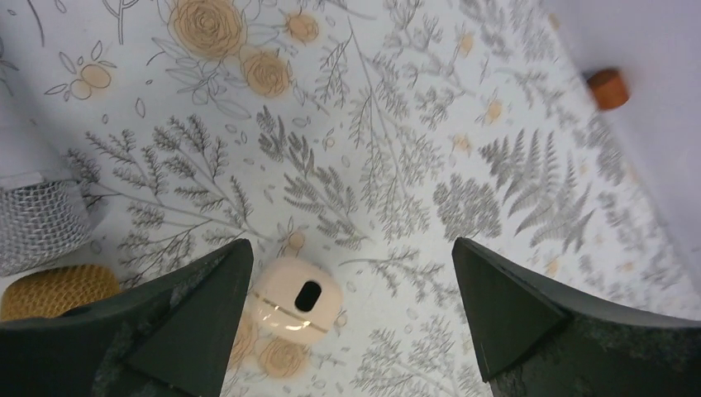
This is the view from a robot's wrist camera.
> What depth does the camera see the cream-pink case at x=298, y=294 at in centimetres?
20.6 cm.
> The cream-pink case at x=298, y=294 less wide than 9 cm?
Yes.
